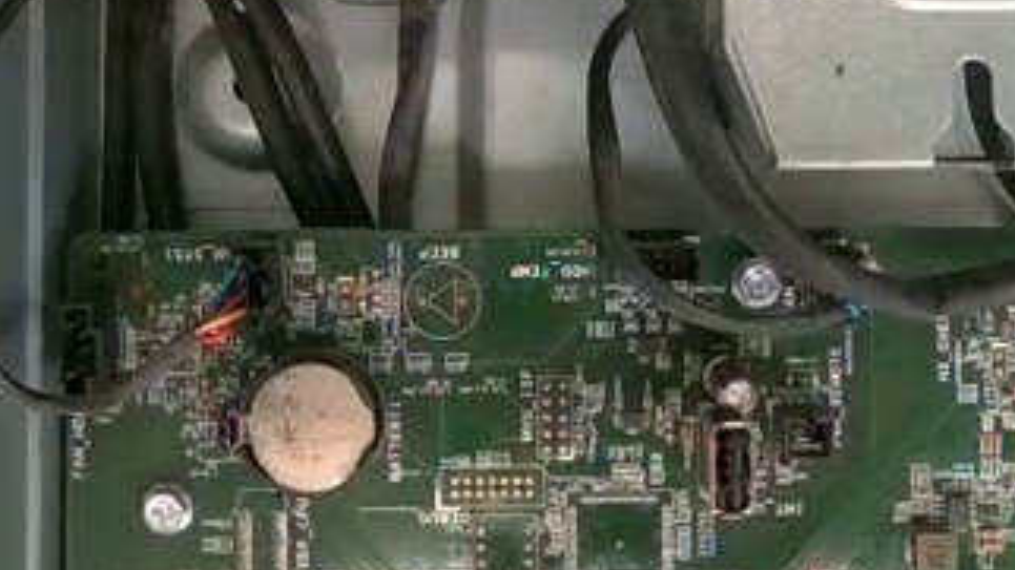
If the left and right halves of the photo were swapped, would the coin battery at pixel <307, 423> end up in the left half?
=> no
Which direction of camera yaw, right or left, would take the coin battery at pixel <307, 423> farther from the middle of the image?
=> right
